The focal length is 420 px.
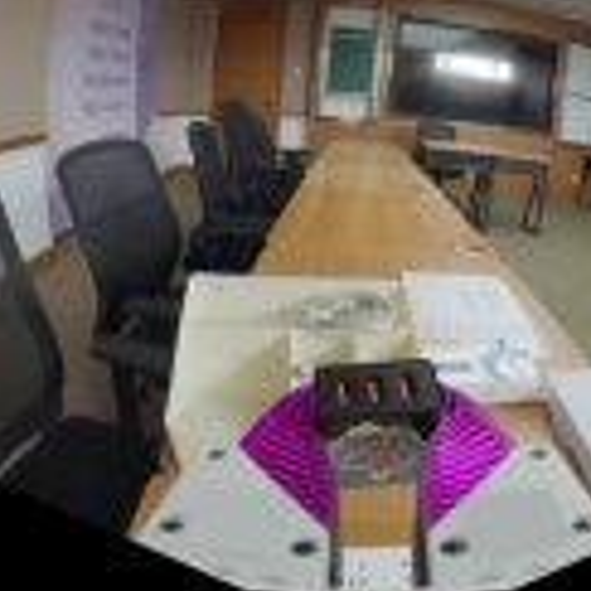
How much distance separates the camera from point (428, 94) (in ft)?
14.99

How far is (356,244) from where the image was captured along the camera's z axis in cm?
87.7

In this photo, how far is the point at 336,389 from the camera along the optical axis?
0.12m

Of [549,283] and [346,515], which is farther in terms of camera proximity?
[549,283]

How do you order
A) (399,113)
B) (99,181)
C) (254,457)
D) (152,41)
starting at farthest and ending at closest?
1. (399,113)
2. (152,41)
3. (99,181)
4. (254,457)

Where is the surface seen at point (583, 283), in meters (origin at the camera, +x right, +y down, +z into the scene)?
(1.979, -0.013, 2.466)

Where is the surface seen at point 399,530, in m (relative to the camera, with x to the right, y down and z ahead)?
(0.069, 0.185, 0.284)

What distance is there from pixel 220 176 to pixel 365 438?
68.88 inches

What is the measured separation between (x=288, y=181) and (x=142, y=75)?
2487mm

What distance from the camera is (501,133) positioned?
4661 millimetres

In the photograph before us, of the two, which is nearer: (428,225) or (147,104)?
(428,225)

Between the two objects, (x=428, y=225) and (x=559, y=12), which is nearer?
(x=428, y=225)

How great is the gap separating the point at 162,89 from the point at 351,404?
4.83m

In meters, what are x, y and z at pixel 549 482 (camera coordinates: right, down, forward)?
(0.055, 0.046, 0.078)

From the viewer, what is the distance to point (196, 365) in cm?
36.9

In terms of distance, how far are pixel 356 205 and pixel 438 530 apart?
114.5 centimetres

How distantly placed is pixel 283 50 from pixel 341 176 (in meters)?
3.97

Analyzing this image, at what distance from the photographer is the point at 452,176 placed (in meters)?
3.89

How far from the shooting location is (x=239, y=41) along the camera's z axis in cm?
459.9

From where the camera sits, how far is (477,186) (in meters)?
3.52

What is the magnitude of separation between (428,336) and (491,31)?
5346mm

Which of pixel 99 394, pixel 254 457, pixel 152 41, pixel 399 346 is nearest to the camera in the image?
pixel 254 457

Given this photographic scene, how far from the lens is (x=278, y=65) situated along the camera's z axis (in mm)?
4687
